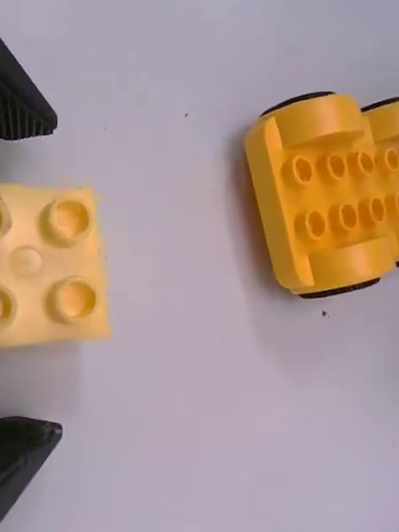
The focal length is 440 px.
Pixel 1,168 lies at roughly 10.6 cm from the camera.
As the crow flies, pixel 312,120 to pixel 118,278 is 7.1 cm.
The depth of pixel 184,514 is 12.1 cm.
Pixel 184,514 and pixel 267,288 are 7.3 cm apart.
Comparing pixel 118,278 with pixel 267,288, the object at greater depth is pixel 267,288.
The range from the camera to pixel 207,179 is 14.0 cm.
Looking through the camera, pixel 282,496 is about 14.2 cm away.
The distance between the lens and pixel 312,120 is 12.7 cm.
